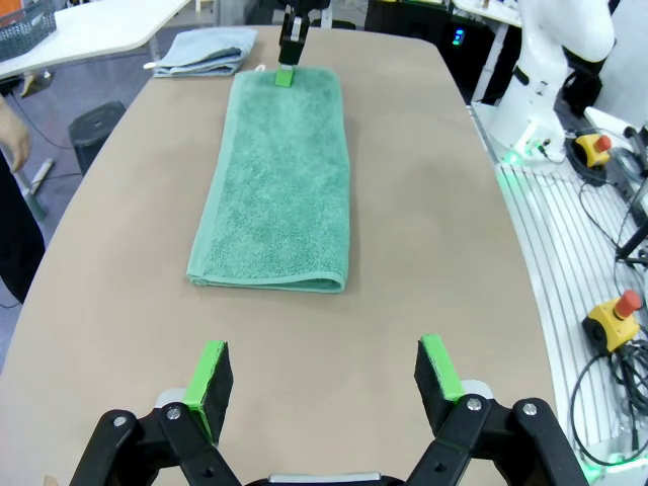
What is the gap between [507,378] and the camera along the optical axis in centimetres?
32.3

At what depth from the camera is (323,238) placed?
38.9 centimetres

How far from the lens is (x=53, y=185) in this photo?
5.327ft

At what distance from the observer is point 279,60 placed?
431mm

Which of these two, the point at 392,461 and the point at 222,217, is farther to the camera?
the point at 222,217

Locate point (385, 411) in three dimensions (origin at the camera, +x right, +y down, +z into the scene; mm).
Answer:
(56, 144, 301)

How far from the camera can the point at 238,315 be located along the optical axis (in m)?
0.35

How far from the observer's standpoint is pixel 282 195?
42.4cm

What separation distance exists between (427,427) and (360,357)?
0.09m

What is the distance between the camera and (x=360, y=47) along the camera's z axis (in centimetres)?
71.2

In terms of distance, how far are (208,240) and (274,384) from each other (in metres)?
0.17

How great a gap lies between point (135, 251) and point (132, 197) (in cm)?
8.8

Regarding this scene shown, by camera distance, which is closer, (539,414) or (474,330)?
(539,414)

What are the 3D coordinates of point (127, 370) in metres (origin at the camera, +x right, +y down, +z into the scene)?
(-0.184, 0.114, 0.301)

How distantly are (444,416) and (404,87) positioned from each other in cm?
63.5

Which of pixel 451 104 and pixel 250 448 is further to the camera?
pixel 451 104

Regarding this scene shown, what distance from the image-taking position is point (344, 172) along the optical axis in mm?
443

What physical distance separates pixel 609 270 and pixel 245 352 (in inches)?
27.94

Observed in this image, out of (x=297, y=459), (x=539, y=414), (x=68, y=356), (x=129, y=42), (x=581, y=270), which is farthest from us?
(x=129, y=42)

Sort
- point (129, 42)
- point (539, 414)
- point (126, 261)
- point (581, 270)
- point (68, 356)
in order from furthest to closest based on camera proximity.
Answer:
point (129, 42) > point (581, 270) > point (126, 261) > point (68, 356) > point (539, 414)

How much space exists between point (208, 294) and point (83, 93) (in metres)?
2.73

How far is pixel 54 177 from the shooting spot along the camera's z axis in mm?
1660

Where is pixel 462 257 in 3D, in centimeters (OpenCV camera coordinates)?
(16.2, 1.0, 40.6)
